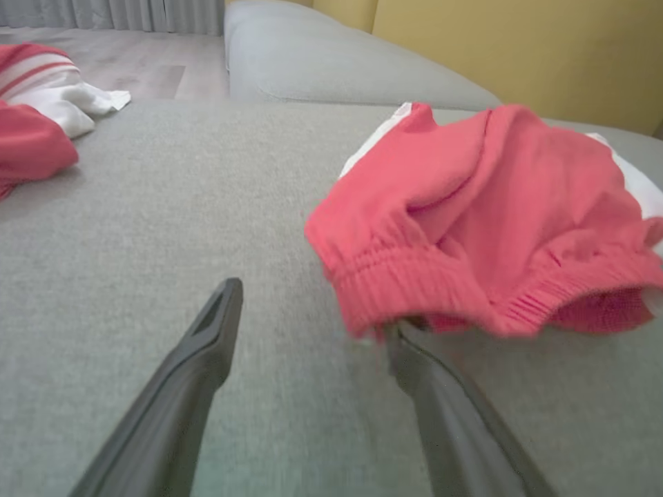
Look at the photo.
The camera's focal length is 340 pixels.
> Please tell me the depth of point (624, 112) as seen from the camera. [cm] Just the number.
70.2
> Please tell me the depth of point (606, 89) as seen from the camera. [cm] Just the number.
66.9
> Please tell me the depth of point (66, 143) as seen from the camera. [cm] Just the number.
20.4
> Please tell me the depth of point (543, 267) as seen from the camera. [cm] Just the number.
16.0
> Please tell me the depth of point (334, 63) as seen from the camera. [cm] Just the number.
71.5
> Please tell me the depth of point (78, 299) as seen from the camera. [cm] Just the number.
14.4
